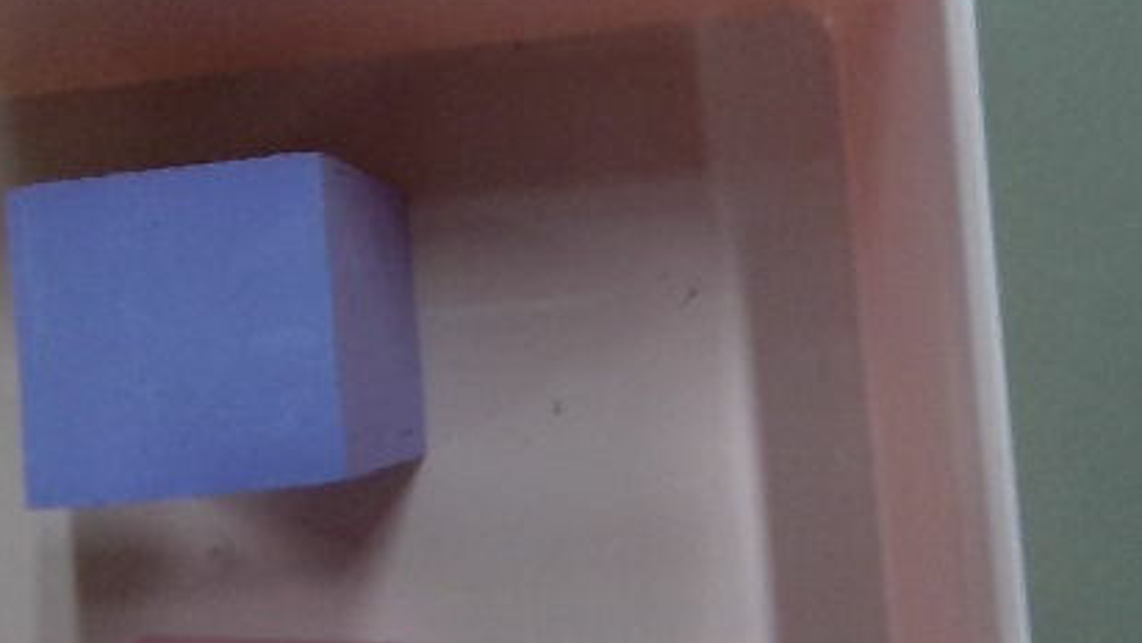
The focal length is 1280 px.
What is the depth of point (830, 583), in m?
0.284
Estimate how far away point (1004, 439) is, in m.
0.185
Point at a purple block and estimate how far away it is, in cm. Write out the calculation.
Pixel: (220, 345)
Edges: (22, 346), (411, 309)
Apparent size = √((411 − 22)² + (346 − 309)²) = 391 px
Actual size ≈ 7.8 cm
Distance from the camera = focal length × actual size ÷ apparent size = 1280 × 7.8 ÷ 391 = 25.5 cm
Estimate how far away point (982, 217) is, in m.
0.186
